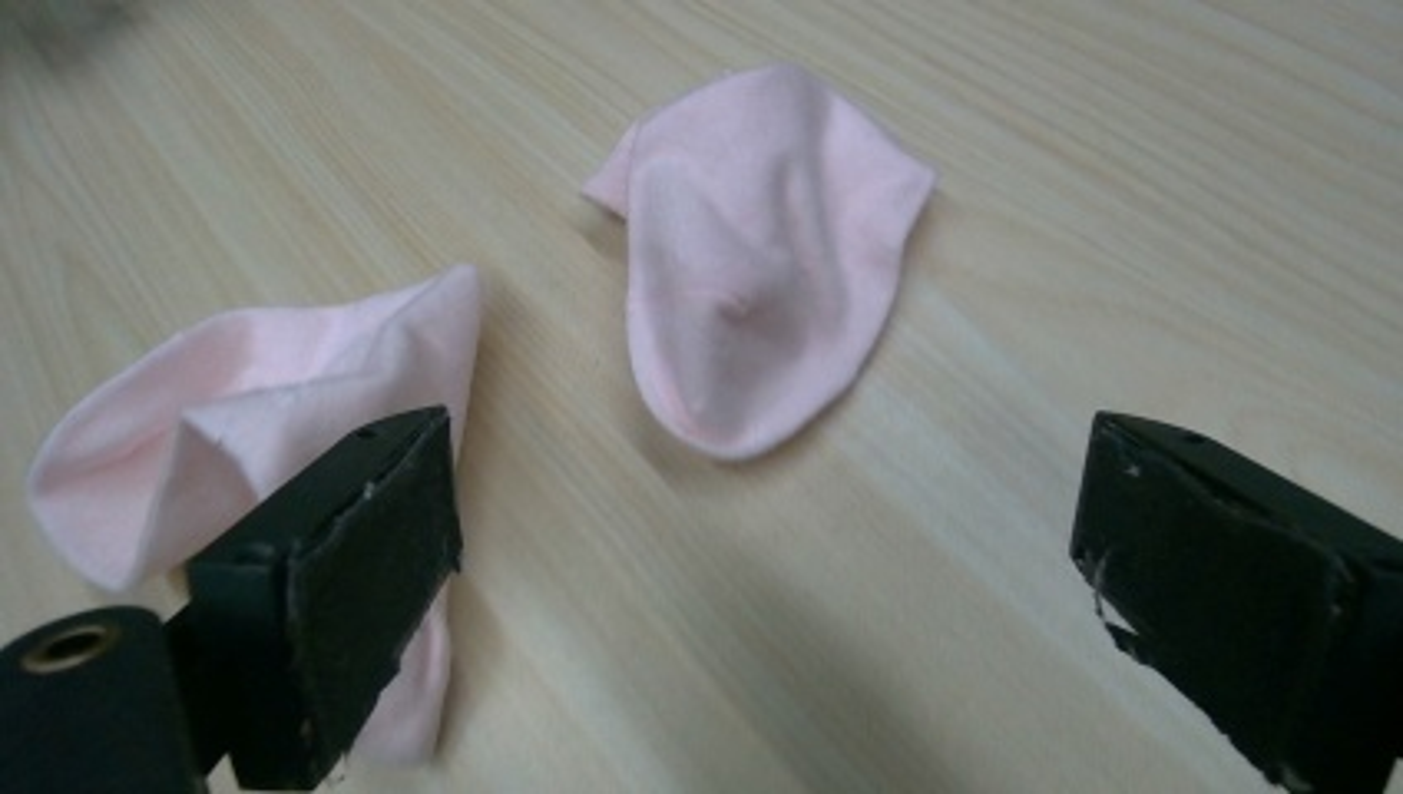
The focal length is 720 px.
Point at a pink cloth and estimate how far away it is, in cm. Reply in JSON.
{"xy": [762, 186], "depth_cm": 16.3}
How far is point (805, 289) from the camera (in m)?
0.170
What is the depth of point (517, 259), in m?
0.199
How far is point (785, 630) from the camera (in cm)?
15.1
